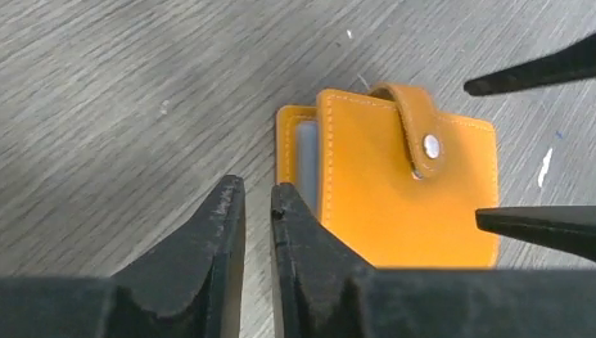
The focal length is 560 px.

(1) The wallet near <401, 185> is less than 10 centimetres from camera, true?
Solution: No.
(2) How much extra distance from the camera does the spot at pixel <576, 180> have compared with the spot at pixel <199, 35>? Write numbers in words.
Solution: Seventeen centimetres.
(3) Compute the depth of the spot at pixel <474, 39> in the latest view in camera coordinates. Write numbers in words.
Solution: Twenty-nine centimetres.
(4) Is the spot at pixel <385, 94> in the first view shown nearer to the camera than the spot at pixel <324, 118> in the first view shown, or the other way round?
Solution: The spot at pixel <324, 118> in the first view shown.
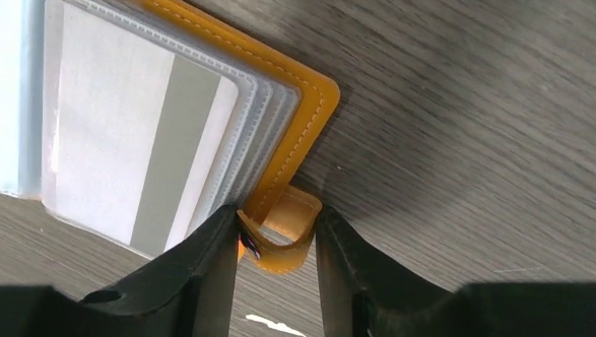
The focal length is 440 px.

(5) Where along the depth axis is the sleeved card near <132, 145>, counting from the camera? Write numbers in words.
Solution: Thirteen centimetres.
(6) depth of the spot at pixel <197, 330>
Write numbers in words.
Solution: Eight centimetres.
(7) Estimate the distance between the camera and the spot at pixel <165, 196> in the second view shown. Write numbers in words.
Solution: Fourteen centimetres.
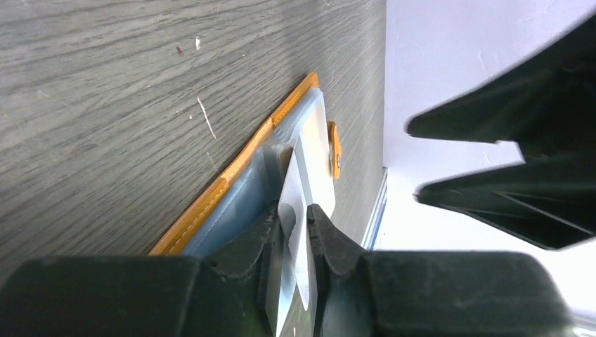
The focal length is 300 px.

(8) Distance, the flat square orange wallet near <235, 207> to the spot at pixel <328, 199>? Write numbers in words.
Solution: Eleven centimetres.
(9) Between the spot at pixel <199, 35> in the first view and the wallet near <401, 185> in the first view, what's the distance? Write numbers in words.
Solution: Nine centimetres.
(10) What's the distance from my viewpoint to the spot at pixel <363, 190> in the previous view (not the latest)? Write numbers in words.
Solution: Fourteen centimetres.
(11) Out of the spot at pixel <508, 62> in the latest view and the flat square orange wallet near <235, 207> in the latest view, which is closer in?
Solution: The flat square orange wallet near <235, 207> in the latest view.
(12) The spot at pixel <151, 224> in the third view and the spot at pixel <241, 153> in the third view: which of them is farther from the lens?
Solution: The spot at pixel <241, 153> in the third view.
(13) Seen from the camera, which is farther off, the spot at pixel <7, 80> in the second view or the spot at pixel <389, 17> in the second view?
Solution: The spot at pixel <7, 80> in the second view.
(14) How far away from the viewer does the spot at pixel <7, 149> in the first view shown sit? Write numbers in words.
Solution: Fifteen centimetres.
